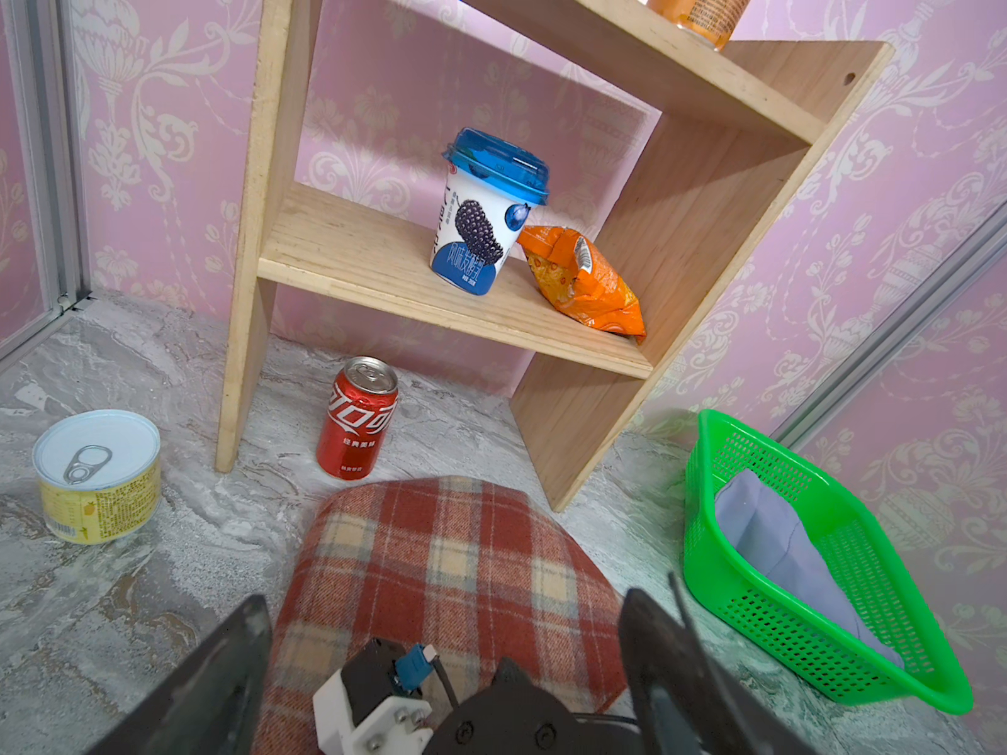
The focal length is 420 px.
[INFO] deeper object, the green basket vs the cloth at <760, 523>: The cloth.
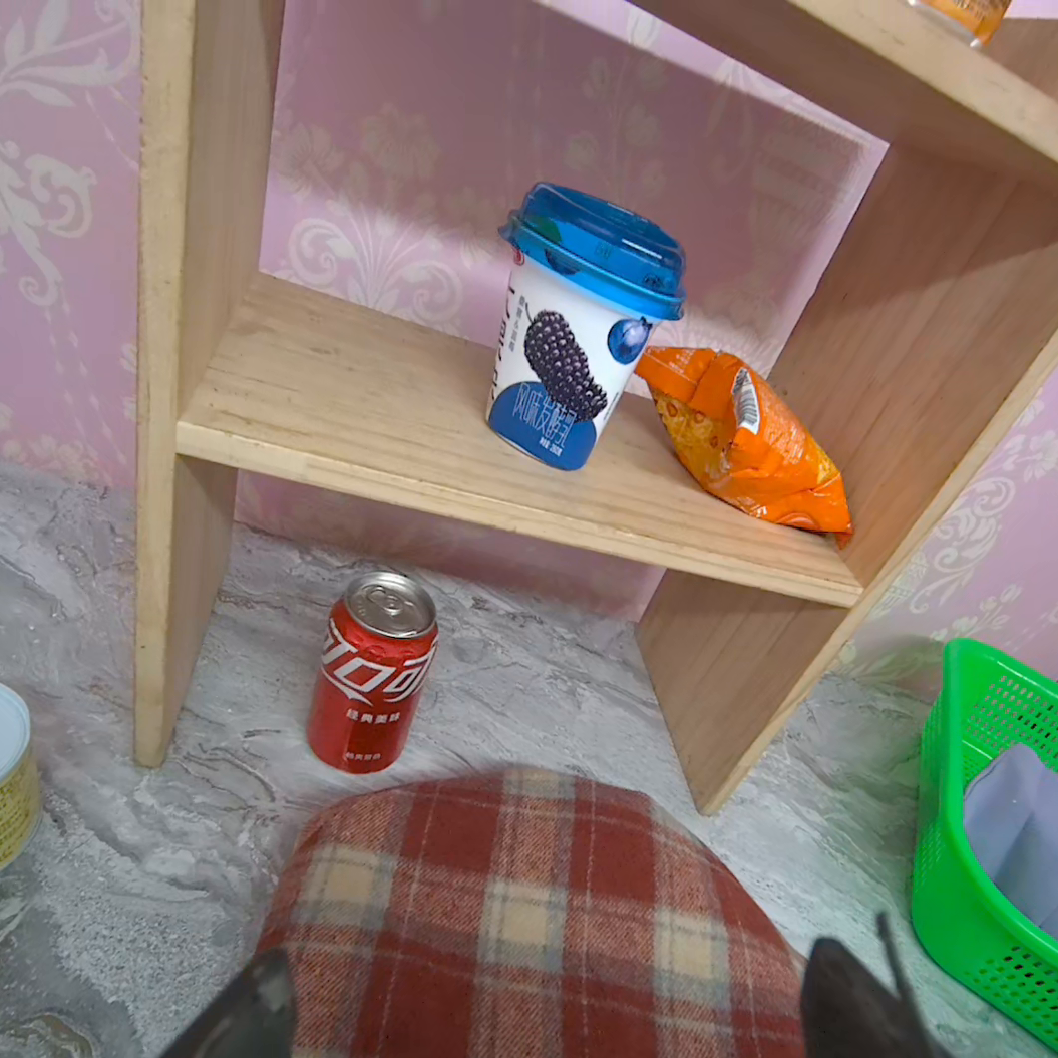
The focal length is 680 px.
[INFO] deeper object, the green basket vs the red cola can: The green basket.
